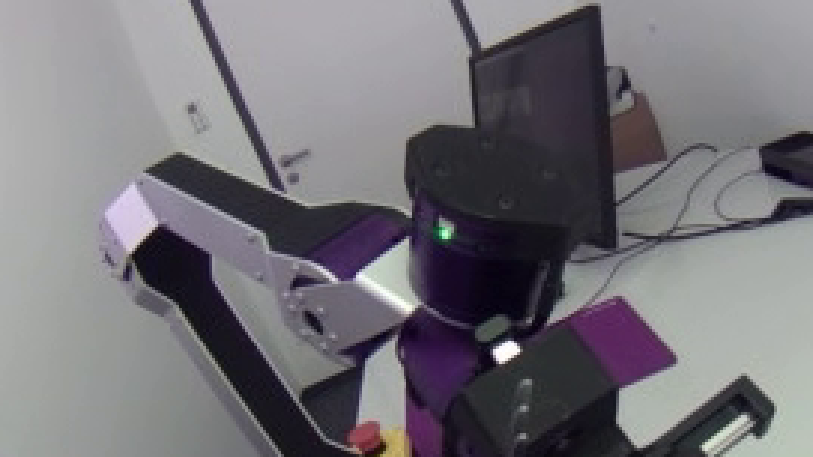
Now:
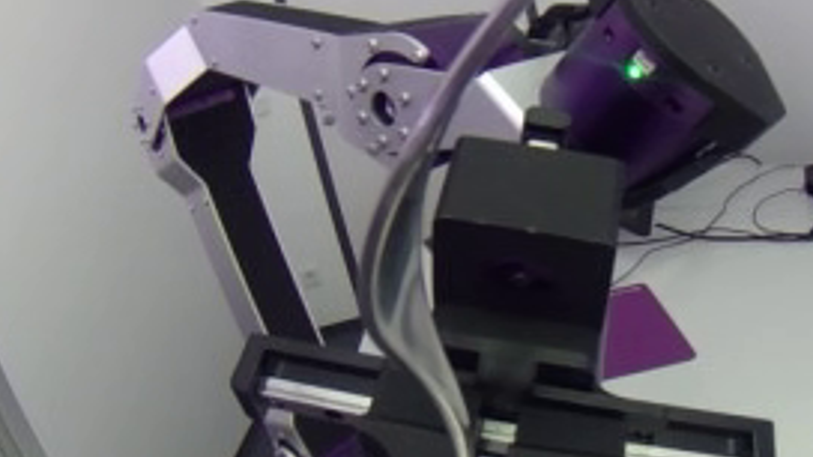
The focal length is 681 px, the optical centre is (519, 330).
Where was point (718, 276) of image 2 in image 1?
[691, 274]
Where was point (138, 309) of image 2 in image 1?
[142, 400]
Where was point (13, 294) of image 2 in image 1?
[19, 408]
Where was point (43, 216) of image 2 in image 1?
[34, 327]
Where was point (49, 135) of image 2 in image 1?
[25, 247]
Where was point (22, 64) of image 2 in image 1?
out of view
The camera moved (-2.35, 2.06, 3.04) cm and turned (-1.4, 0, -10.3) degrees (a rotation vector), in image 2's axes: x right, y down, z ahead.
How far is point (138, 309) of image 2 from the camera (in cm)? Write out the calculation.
Match in image 1: (142, 400)
Lens distortion: too large to triangulate
Depth by eye ≈ 177.7 cm
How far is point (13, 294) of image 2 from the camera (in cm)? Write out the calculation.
Match in image 1: (19, 408)
Lens distortion: too large to triangulate
Depth by eye ≈ 122.7 cm
